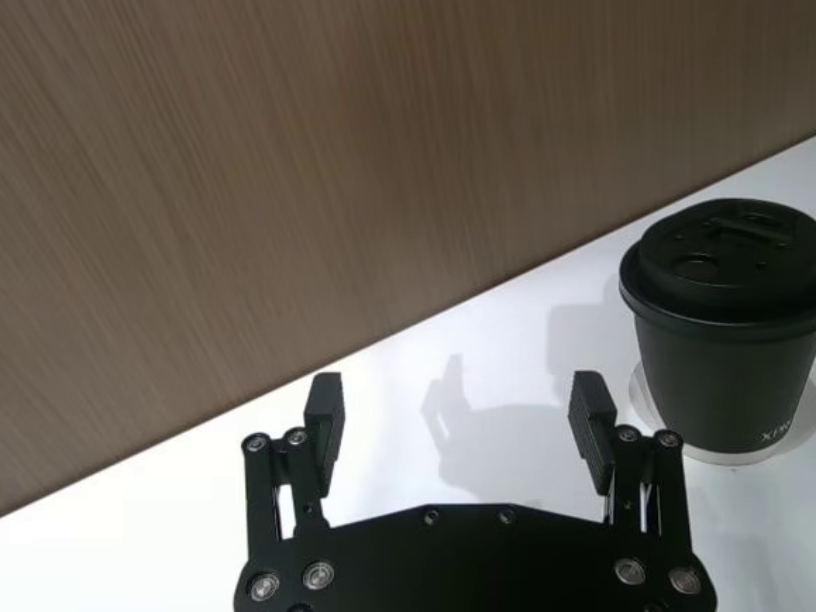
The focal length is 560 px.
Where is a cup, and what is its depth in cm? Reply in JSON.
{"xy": [734, 284], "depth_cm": 20.6}
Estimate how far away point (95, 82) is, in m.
0.278
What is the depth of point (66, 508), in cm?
31.8
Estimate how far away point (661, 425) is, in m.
0.289
